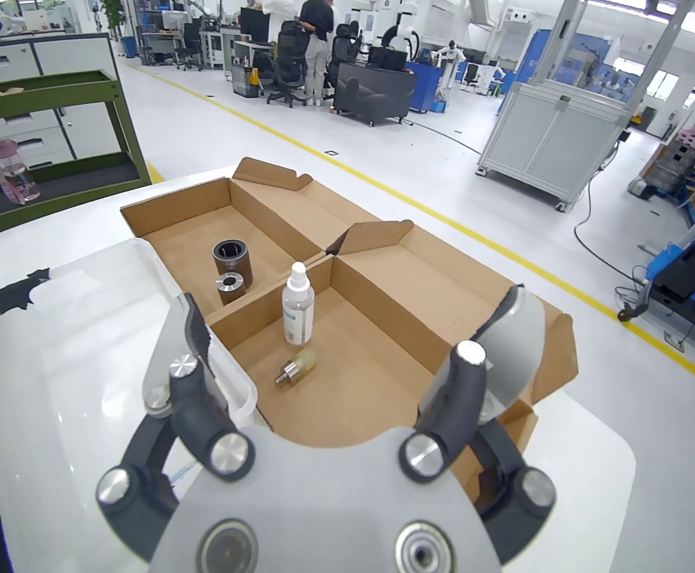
Q1. Tell me which of the spot at pixel (386, 116) and the spot at pixel (185, 64) is more distant from the lens. Use a full sentence.
A1. Of the spot at pixel (386, 116) and the spot at pixel (185, 64), the one sitting further away is the spot at pixel (185, 64).

Q2. Depth estimate for the spot at pixel (447, 117), please. A rough figure will do. Use a full sentence.
A2. From the lens, the spot at pixel (447, 117) is about 3.7 meters away.

Q3. The spot at pixel (386, 116) to the spot at pixel (103, 139), how far? A rough figure will do. Use a full sentence.
A3. The Euclidean distance from the spot at pixel (386, 116) to the spot at pixel (103, 139) measures 2.7 meters.

Q4. Checking: how far is the spot at pixel (495, 144) from my camera right now? A rough figure will do. Use a full sentence.
A4. From the lens, the spot at pixel (495, 144) is about 2.1 meters away.

Q5. Along the viewing direction, how far away is the spot at pixel (550, 128)? A rough figure will do. Use a full sentence.
A5. The spot at pixel (550, 128) lies at roughly 1.8 meters from the camera.

Q6. How far does the camera sit from the spot at pixel (510, 13)? A rough figure will do. Use a full sentence.
A6. The spot at pixel (510, 13) appears at a camera distance of 3.6 meters.

Q7. Report the point-to-point distance between the spot at pixel (550, 128) and the spot at pixel (185, 64). A rough figure will do. Use a full sentence.
A7. The straight-line distance between the spot at pixel (550, 128) and the spot at pixel (185, 64) is 5.8 meters.

